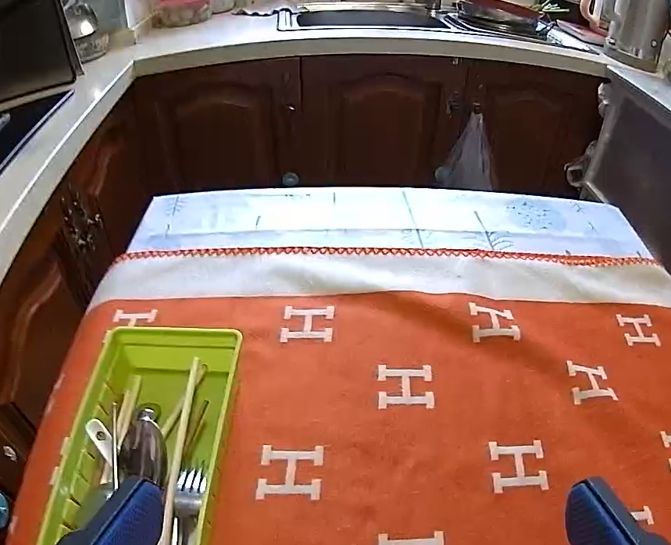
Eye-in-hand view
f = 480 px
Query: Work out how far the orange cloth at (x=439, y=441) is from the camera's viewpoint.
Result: 34.3 cm.
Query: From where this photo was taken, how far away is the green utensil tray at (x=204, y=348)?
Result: 38.1 cm.
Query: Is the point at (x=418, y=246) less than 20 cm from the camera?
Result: No.
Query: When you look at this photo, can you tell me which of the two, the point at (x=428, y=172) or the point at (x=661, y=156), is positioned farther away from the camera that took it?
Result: The point at (x=428, y=172).
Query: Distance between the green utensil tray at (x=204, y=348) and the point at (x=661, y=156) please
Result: 95.9 cm.
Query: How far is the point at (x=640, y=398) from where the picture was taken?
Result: 36.4 cm.
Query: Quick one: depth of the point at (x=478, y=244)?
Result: 53.1 cm.
